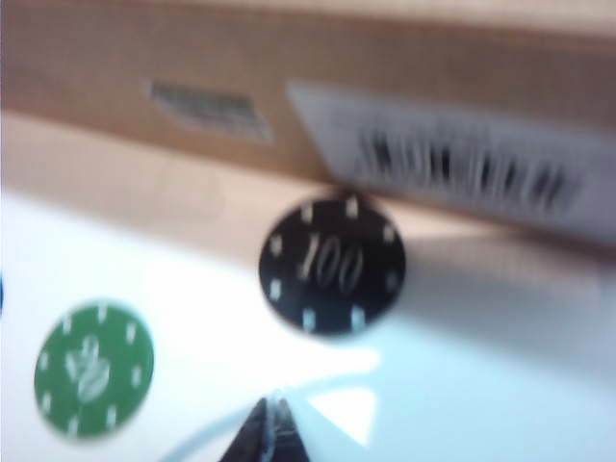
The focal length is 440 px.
[request] What distance along the pointing axis separates the jaws from the black chip at column 332, row 265 (cm)? A rough figure will do. Digits only.
[reply] 3
[request] What's the z-distance of the box at column 472, row 106 from the camera (cm)? A rough figure will do. Digits only.
[reply] 6
[request] How much should the hand move up or down, in its own frame, to line up with the box at column 472, row 106 (cm)? A rough figure will do.
[reply] up 6
[request] To center the gripper on the box at column 472, row 106, go left or right?
[reply] right
